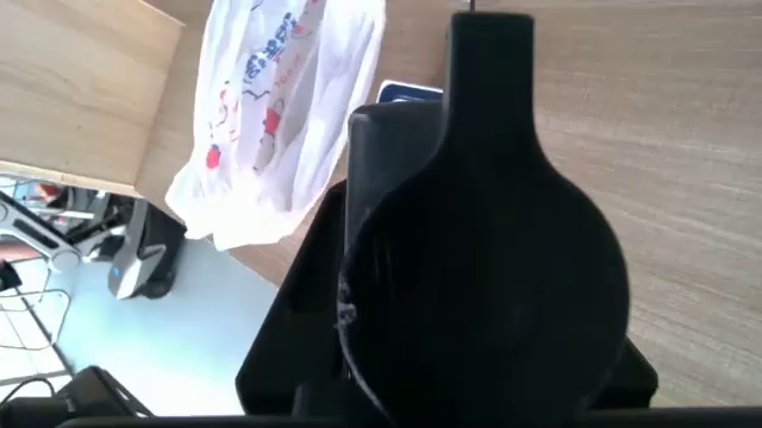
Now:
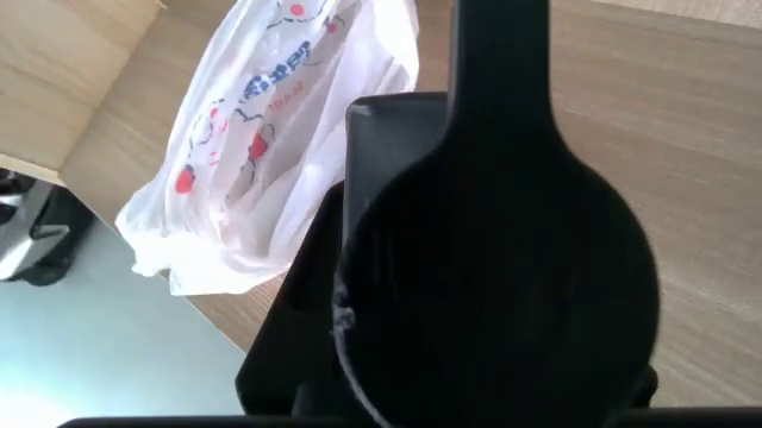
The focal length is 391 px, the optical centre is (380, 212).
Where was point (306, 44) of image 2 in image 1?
[288, 15]
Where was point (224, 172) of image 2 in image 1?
[246, 146]
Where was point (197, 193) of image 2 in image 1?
[225, 166]
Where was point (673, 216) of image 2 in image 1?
[650, 80]
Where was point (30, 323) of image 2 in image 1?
[154, 331]
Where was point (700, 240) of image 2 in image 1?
[681, 96]
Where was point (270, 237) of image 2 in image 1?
[292, 191]
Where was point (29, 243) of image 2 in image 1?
[138, 263]
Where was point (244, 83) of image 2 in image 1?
[244, 64]
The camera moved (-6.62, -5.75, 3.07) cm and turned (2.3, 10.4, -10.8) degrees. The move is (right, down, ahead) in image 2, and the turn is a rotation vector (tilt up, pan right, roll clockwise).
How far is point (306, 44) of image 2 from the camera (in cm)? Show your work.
Same point in image 1: (288, 15)
Lens distortion: small
Corrected for the turn = (288, 15) rotated by (-2.3, -10.4, 10.8) degrees = (252, 4)
Parallax in x = 252 − 306 = -54 px
Pixels from centre = 252 − 380 = -128 px
Depth = (focal length × move right − pixels from centre × move ahead) / parallax = (391 × (-6.62) − (-128) × 3.07) / (-54) = (-2588.42 − (-392.96)) / (-54) = -2195.46 / (-54) = 40.7 cm
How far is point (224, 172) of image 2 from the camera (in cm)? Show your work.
Same point in image 1: (246, 146)
Lens distortion: small
Corrected for the turn = (246, 146) rotated by (-2.3, -10.4, 10.8) degrees = (177, 125)
Parallax in x = 177 − 224 = -47 px
Pixels from centre = 177 − 380 = -203 px
Depth = (focal length × move right − pixels from centre × move ahead) / parallax = (391 × (-6.62) − (-203) × 3.07) / (-47) = (-2588.42 − (-623.21)) / (-47) = -1965.21 / (-47) = 41.8 cm
